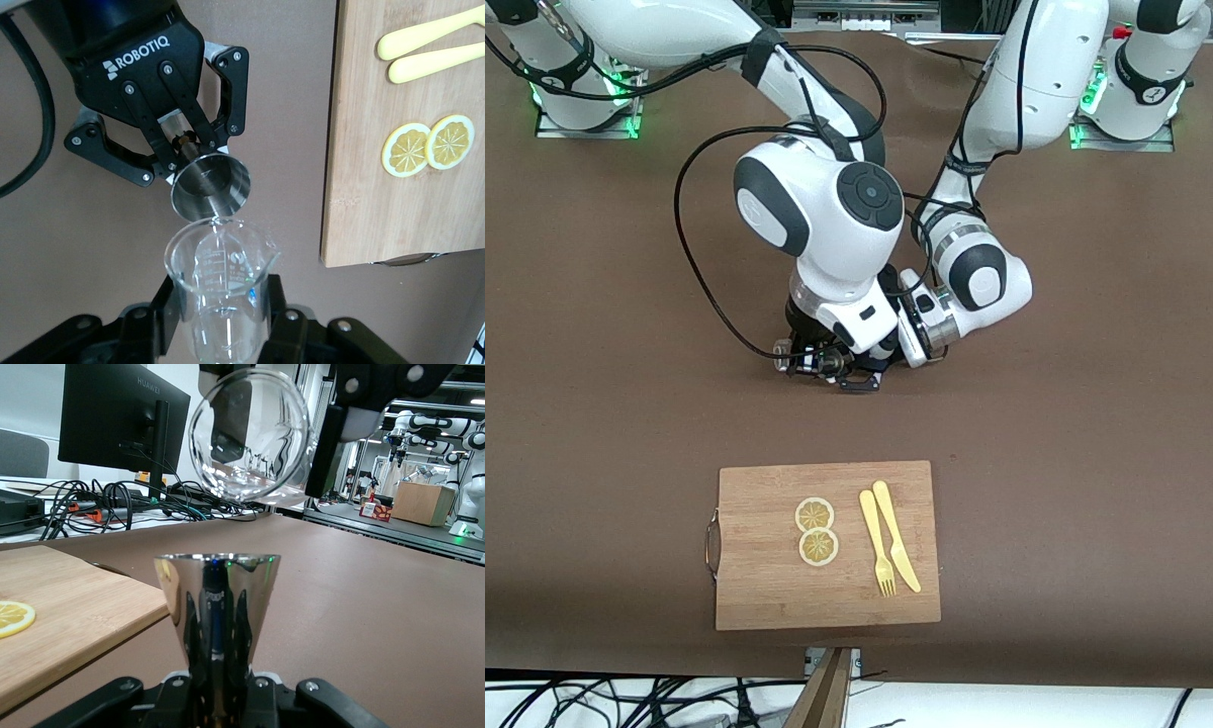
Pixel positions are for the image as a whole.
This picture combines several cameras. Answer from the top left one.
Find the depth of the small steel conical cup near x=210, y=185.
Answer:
18 cm
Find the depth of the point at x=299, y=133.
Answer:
30 cm
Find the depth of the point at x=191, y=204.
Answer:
18 cm
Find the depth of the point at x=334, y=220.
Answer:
34 cm
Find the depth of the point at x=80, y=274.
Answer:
34 cm
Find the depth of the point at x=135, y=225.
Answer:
32 cm
